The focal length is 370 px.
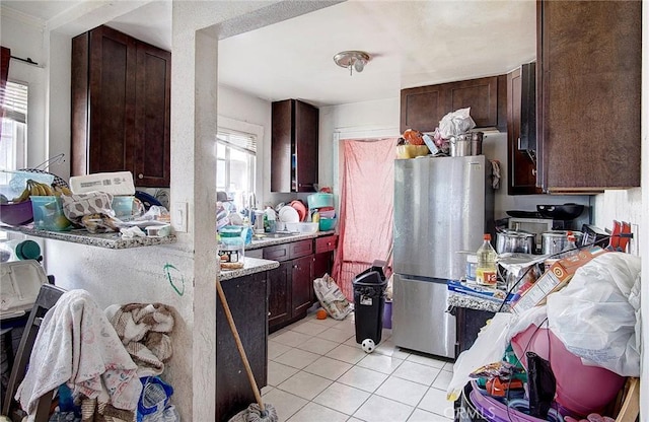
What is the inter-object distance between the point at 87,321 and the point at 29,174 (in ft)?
3.85

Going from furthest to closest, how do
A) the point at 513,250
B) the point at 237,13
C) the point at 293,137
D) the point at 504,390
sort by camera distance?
the point at 293,137, the point at 513,250, the point at 237,13, the point at 504,390

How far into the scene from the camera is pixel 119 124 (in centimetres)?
253

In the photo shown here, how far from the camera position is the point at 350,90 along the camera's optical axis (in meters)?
3.91

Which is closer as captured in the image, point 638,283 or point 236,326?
point 638,283

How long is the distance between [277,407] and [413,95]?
2.97 metres

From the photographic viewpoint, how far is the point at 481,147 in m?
3.10

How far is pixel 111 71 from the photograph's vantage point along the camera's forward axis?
8.12ft

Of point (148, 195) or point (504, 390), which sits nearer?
point (504, 390)

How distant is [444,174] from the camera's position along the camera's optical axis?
10.1 ft

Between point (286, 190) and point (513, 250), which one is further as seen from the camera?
point (286, 190)

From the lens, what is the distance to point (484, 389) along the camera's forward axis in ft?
3.63

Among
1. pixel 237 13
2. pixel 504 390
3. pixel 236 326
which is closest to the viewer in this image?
pixel 504 390

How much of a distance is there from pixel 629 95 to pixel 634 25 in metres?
0.19

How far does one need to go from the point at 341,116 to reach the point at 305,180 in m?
0.91

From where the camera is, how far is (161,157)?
2.82 meters

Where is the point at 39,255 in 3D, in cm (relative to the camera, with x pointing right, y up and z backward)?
(-174, -27, -225)

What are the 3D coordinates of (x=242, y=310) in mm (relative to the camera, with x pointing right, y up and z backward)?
(-465, -569, -2094)

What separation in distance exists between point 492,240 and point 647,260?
106 inches

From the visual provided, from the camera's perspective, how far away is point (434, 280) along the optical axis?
10.2ft

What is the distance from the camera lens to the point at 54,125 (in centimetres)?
242

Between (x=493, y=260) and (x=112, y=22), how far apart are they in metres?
2.82

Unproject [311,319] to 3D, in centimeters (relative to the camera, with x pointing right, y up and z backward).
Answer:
(-14, -118, -401)
